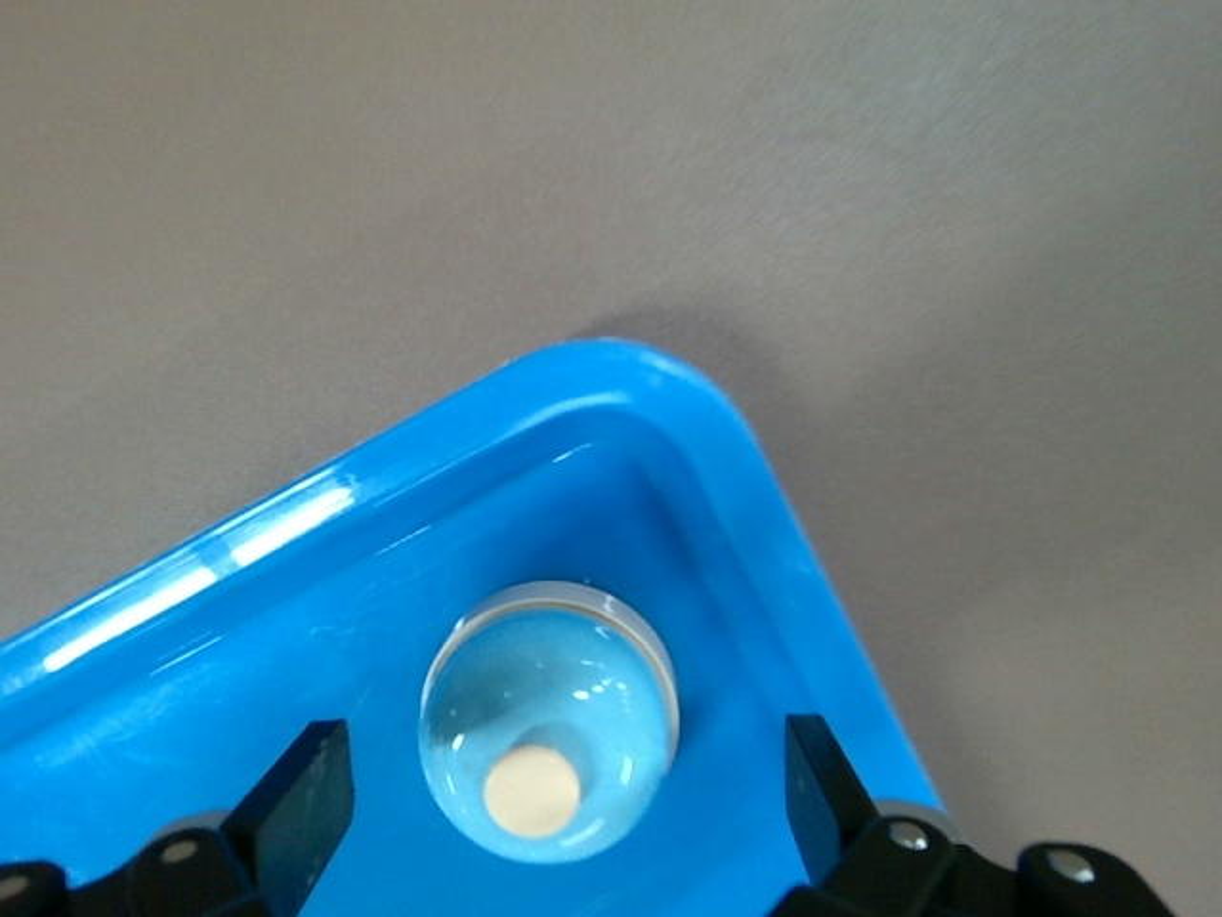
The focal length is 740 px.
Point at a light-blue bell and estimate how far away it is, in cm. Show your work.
Position in the image: (548, 723)
Edges: (548, 581), (548, 862)
Apparent span = 862 - 581 = 281 px
Actual span ≈ 6.3 cm
Depth = focal length * actual span / apparent span = 740 * 6.3 / 281 = 16.6 cm
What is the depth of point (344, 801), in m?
0.15
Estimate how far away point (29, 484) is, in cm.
19.5
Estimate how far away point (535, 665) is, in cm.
16.1
